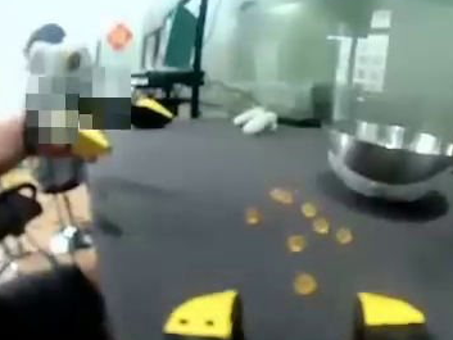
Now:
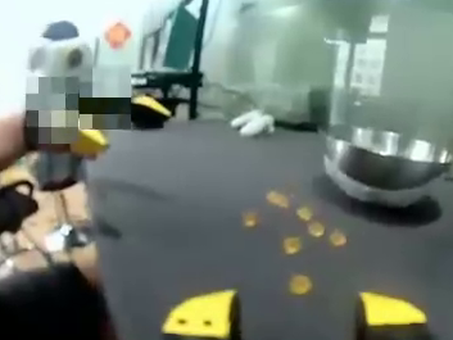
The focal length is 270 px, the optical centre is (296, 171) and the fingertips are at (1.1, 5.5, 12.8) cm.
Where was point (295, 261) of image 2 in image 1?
[299, 259]
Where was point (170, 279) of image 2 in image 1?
[171, 279]
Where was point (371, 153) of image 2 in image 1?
[376, 146]
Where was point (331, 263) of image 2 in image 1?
[337, 261]
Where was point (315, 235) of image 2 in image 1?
[319, 232]
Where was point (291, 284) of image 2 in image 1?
[296, 283]
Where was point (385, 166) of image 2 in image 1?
[391, 159]
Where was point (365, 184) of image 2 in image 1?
[371, 178]
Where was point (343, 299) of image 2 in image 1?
[346, 298]
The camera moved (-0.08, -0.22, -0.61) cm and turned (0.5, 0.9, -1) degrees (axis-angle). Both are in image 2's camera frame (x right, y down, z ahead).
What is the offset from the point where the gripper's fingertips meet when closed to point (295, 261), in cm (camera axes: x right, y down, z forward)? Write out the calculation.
Match in image 1: (299, 259)
Lens distortion: small
Corrected for the turn = (299, 259) rotated by (-0.5, -0.9, 1) degrees = (293, 262)
Shift in x = 293 - 295 = -2 px, too small to triangulate
Depth: about 23.6 cm
Right of the camera: about -0.1 cm
Down from the camera: about 8.1 cm
Offset = (right, down, depth) - fingertips = (-0.1, 8.1, 23.6) - (1.1, 5.5, 12.8) = (-1.2, 2.6, 10.8) cm
Between the fingers? no
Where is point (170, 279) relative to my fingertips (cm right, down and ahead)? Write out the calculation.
Match in image 1: (171, 279)
Lens distortion: too large to triangulate
Depth: about 18.7 cm
Right of the camera: about -10.1 cm
Down from the camera: about 8.6 cm
Offset = (right, down, depth) - fingertips = (-10.1, 8.6, 18.7) - (1.1, 5.5, 12.8) = (-11.2, 3.1, 5.9) cm
Between the fingers? no
